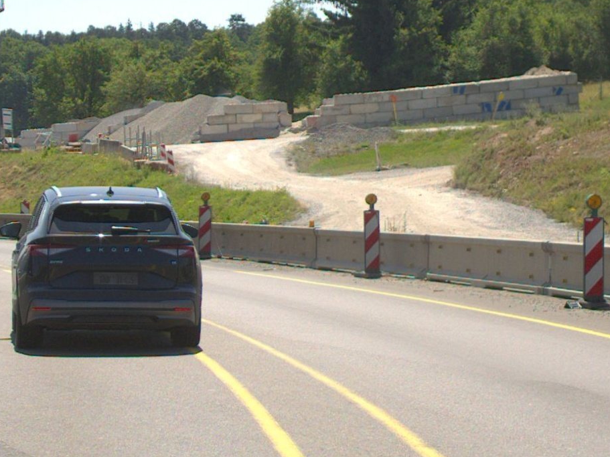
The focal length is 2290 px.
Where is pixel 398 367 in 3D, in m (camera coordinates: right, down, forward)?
(0.82, 1.22, 20.33)

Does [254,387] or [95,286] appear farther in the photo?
[95,286]

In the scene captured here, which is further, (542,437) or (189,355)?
(189,355)

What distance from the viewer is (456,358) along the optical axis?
21097mm

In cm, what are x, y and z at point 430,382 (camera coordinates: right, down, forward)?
(101, 124, 1863)

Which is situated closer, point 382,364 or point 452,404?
point 452,404

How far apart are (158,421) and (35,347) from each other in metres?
6.84

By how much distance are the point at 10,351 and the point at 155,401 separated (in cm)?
520

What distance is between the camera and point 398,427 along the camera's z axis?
1506cm

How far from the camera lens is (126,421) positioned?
15.3m

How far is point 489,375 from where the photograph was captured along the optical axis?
19.3 metres

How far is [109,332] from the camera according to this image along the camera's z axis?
2150 centimetres

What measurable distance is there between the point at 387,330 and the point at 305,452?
12.0m

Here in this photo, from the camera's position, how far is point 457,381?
734 inches

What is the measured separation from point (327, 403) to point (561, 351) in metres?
5.70

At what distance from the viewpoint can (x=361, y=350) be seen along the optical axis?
2213 cm

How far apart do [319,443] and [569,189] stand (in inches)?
2547

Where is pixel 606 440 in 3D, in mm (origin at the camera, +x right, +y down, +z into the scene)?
(1882, 1314, 14418)

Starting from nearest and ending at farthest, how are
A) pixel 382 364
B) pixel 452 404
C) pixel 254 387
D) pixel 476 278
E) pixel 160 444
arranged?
1. pixel 160 444
2. pixel 452 404
3. pixel 254 387
4. pixel 382 364
5. pixel 476 278

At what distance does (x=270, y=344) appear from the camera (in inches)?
910

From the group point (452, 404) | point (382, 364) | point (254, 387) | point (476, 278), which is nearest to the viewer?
point (452, 404)

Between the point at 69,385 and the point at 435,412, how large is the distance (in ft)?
11.7

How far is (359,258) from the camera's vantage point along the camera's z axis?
43621mm
